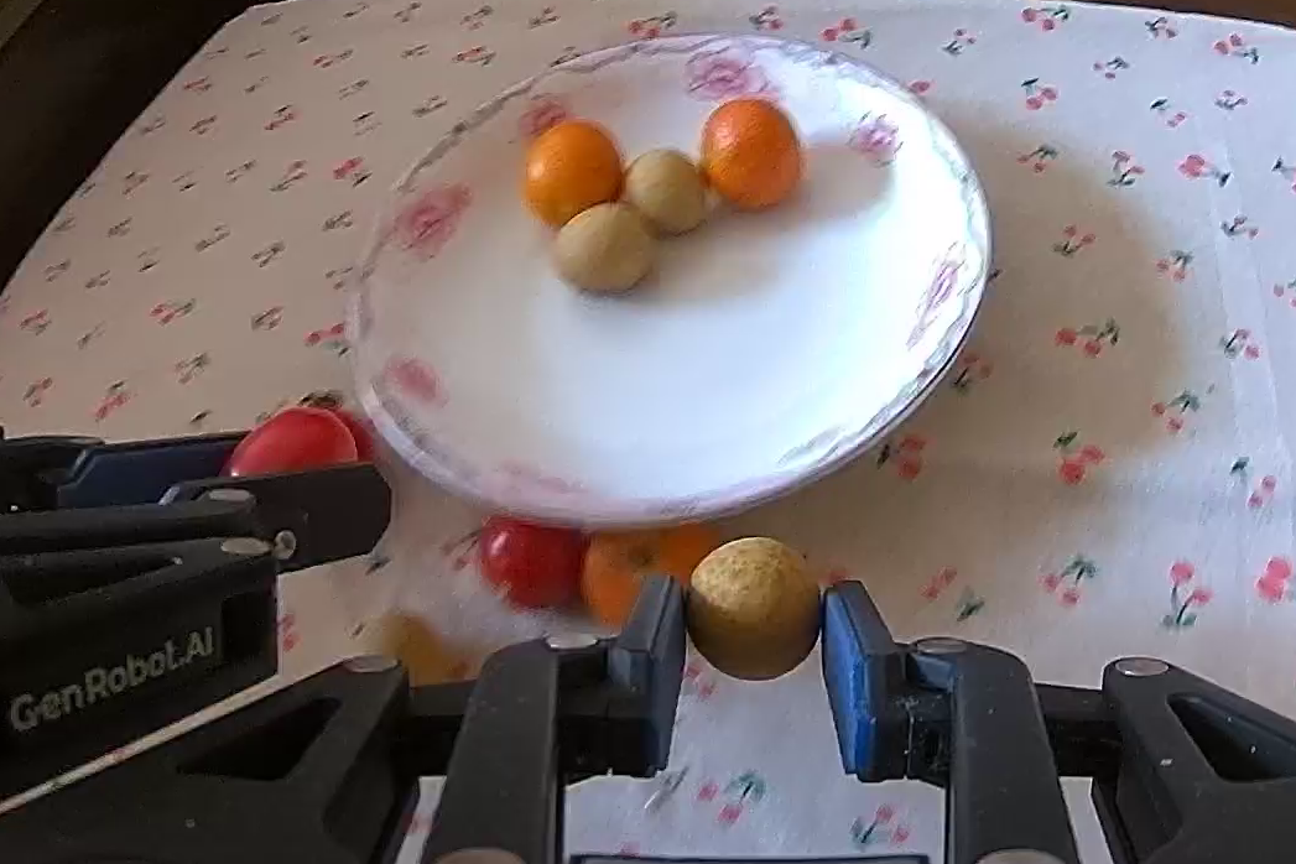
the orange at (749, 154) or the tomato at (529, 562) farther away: The orange
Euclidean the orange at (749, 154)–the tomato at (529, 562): 5 in
